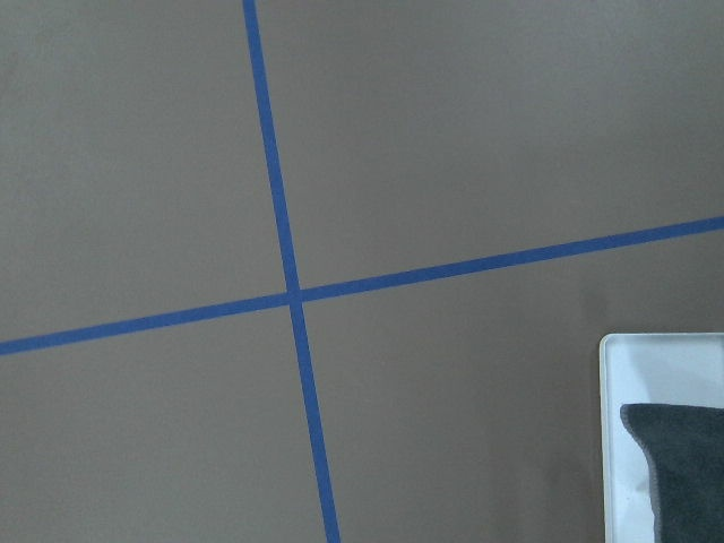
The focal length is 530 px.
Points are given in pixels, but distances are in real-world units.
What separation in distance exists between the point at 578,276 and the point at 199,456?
0.321 meters

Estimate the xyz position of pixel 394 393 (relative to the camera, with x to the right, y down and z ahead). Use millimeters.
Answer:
(24, 90, 402)

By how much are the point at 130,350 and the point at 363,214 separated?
0.678ft

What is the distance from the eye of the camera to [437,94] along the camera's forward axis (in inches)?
16.64

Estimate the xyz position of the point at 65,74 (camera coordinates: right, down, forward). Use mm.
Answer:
(-238, -160, 419)

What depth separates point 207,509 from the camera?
1.286 ft

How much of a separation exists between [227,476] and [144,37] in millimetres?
351

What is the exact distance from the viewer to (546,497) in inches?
15.63

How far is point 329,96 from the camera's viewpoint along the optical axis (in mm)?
421

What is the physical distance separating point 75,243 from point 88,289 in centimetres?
3.7

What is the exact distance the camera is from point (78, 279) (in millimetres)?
405

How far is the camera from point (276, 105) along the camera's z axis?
0.420m

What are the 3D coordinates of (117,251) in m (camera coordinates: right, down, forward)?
(-0.190, -0.018, 0.407)

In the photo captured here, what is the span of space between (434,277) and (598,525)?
0.733 feet

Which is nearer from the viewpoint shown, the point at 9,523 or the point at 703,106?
the point at 9,523

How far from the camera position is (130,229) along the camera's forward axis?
409 mm

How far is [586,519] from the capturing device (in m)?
0.396

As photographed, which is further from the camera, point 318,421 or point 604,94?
point 604,94

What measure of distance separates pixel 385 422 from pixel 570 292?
0.176 meters

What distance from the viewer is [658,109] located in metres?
0.425
